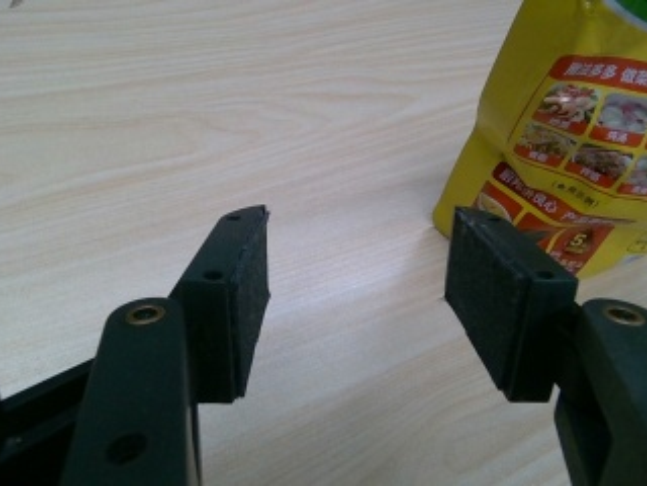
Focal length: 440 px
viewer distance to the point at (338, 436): 14 cm.
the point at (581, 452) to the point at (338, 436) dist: 9 cm.
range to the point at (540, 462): 14 cm.
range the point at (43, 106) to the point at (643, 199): 25 cm.
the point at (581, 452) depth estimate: 7 cm.
